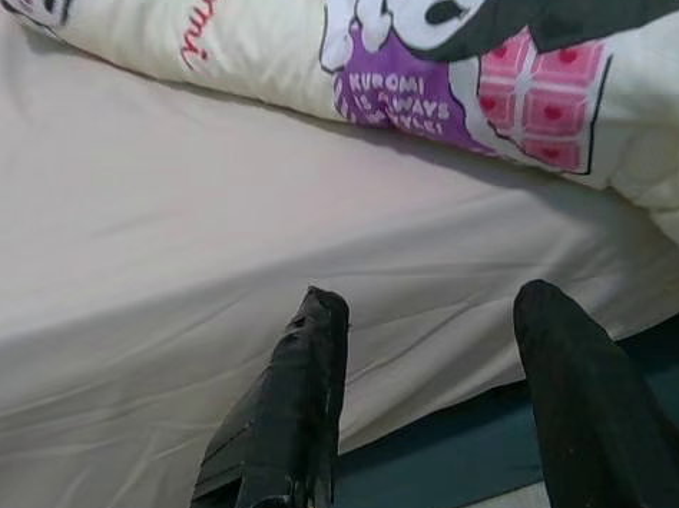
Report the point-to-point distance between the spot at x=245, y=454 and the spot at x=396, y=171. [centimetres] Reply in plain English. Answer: It comes to 33.1 centimeters.
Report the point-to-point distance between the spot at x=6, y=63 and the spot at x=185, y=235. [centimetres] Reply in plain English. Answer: It comes to 37.4 centimeters.
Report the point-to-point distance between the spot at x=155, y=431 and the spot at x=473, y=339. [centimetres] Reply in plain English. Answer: It comes to 22.4 centimeters.
